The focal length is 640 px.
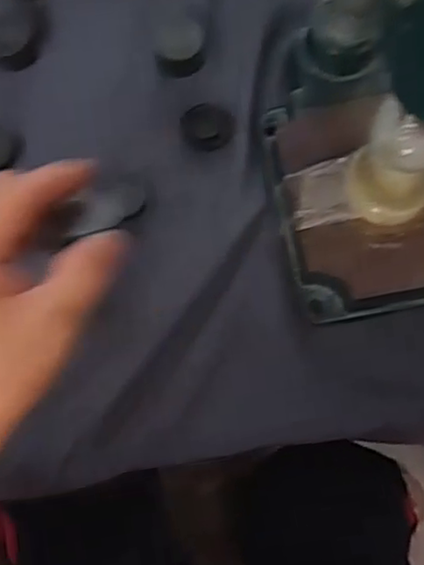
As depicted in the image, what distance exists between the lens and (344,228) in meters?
0.39

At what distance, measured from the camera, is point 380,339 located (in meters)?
0.39

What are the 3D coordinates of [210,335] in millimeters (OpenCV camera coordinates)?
(-2, 33, 382)

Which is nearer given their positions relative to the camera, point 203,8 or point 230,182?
point 230,182

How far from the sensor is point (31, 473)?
348 millimetres

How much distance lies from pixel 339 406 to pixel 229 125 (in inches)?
7.70

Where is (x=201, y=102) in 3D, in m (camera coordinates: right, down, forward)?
(-0.009, -0.118, 0.449)

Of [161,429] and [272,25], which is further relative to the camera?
[272,25]

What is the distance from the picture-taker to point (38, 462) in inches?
13.80

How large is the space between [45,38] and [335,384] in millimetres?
313

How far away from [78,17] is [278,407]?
0.31 meters

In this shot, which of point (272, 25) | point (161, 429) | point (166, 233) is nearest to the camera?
point (161, 429)

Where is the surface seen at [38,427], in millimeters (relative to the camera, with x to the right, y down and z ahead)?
(-100, 84, 354)

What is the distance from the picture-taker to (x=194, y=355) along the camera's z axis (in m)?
0.38

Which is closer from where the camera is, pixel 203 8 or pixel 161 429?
pixel 161 429

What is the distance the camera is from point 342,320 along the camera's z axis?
39.3 centimetres

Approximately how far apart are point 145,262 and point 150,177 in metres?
0.06

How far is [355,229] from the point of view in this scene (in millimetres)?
386

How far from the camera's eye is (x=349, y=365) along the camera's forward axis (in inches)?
15.27

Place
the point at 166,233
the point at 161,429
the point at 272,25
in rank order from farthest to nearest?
the point at 272,25
the point at 166,233
the point at 161,429

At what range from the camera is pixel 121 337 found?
1.218ft

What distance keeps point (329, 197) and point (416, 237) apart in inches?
2.14
